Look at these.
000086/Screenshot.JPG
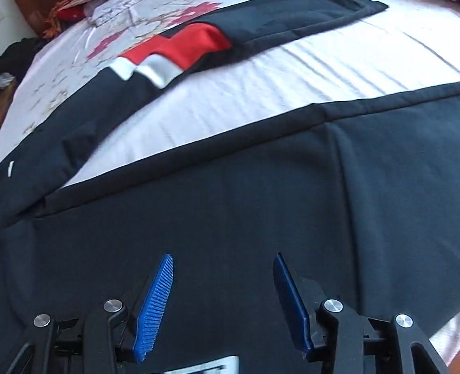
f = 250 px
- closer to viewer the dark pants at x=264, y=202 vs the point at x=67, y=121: dark pants at x=264, y=202
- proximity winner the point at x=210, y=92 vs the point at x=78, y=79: point at x=210, y=92
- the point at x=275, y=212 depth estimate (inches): 6
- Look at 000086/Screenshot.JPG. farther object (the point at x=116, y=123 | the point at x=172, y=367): point at x=116, y=123
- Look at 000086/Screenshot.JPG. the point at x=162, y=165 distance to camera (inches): 8
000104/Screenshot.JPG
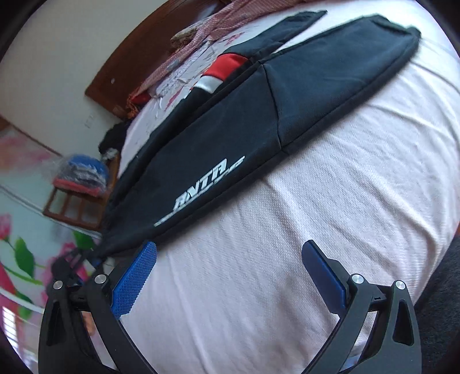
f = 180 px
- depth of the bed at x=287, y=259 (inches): 5
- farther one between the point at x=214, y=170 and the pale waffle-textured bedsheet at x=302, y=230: point at x=214, y=170
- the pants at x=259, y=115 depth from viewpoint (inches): 7
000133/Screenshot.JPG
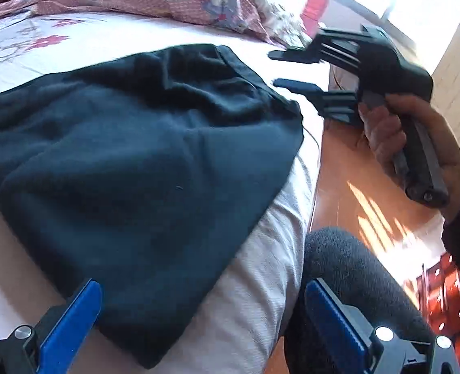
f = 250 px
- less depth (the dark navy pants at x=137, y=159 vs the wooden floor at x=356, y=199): dark navy pants
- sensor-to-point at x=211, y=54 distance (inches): 10
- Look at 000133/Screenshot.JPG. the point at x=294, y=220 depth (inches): 10
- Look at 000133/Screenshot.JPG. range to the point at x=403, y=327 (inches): 7
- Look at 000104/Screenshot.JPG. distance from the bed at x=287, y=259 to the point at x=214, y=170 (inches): 5
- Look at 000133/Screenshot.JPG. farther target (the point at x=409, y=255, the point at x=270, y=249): point at x=409, y=255
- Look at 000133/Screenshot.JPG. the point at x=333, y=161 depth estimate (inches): 61
